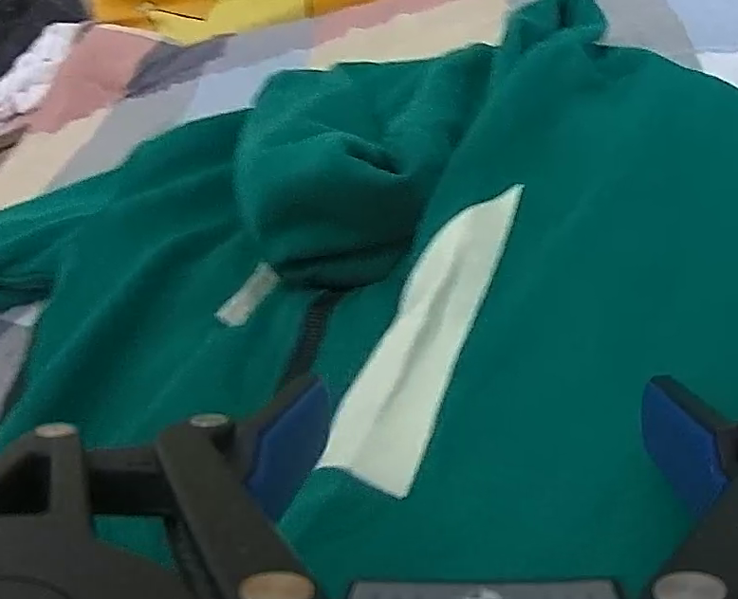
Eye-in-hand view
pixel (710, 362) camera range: 8.9 inches
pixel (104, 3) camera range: 44.3 inches
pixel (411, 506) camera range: 9.6 inches
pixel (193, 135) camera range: 22.2 inches
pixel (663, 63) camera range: 15.2 inches
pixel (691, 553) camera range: 2.4 inches
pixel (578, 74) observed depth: 15.7 inches
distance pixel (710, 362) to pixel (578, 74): 9.3 inches
